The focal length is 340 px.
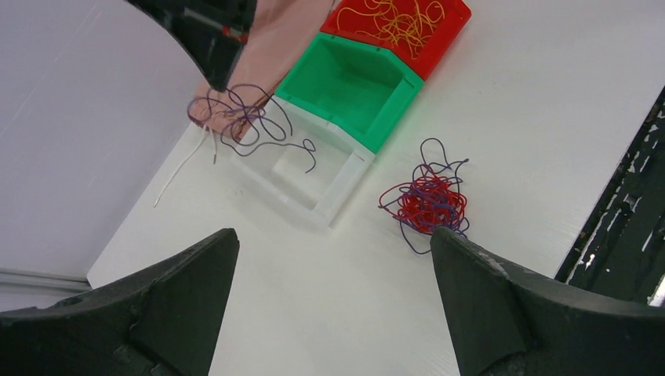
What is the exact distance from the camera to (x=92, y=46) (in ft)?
1.88

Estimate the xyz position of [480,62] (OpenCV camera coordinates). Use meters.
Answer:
(0.195, -0.174, 0.461)

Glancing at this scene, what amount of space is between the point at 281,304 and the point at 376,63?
0.36m

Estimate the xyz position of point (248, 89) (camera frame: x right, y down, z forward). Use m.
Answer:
(-0.158, -0.175, 0.594)

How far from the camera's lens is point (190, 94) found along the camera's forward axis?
726mm

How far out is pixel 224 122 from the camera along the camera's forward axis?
59.2 cm

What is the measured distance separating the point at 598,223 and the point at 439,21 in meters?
0.33

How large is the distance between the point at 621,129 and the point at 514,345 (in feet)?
1.29

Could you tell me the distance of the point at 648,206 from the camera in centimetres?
32.3

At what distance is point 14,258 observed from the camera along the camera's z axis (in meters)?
0.61

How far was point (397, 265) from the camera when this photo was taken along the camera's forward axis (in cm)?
41.4

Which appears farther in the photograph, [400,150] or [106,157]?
[106,157]

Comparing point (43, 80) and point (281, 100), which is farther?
point (43, 80)

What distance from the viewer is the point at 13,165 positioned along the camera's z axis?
55.9 centimetres

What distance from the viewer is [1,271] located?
599 mm

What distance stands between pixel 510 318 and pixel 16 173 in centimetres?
76.1

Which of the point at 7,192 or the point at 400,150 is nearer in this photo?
the point at 400,150
